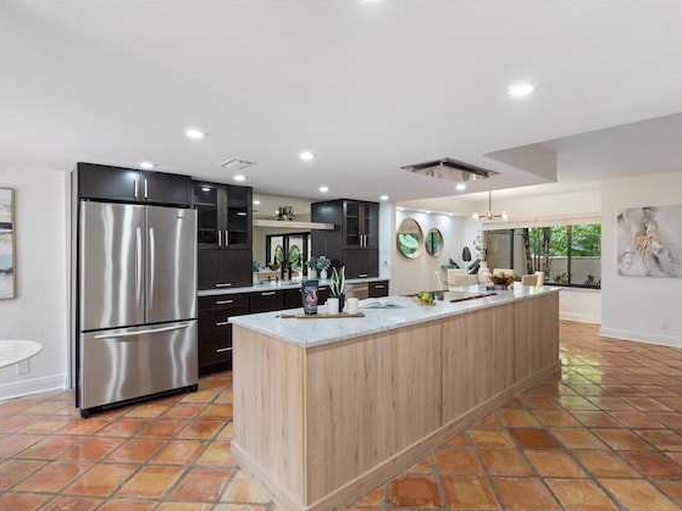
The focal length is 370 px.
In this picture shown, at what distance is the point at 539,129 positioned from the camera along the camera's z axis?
252 centimetres

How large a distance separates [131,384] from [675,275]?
268 inches

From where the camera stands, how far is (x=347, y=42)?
148 cm

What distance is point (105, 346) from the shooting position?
3.42 metres

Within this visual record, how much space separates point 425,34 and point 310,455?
204 cm

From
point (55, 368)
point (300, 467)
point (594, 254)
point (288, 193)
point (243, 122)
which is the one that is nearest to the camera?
point (300, 467)

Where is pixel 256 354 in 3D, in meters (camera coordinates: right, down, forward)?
(-0.51, 0.61, 2.30)

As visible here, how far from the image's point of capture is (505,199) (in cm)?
794

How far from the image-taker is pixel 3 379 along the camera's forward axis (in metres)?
3.71

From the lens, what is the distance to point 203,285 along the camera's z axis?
14.5 feet

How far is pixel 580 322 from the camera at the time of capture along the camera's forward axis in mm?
6829

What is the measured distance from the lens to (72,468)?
2.48 meters

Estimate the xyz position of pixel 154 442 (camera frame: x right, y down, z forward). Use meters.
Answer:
(-1.38, 1.39, 2.81)

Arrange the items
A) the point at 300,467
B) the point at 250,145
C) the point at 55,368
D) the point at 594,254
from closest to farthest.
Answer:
the point at 300,467, the point at 250,145, the point at 55,368, the point at 594,254

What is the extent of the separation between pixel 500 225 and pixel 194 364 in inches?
274

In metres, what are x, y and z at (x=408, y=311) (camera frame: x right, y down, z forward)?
(0.51, 0.42, 2.74)

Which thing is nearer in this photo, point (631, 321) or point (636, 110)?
point (636, 110)

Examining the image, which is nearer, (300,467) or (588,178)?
(300,467)

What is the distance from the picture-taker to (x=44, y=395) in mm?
3777

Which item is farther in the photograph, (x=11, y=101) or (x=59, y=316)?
(x=59, y=316)

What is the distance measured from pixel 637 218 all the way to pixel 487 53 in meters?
5.30

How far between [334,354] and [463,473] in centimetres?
118

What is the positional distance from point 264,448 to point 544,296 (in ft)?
10.9
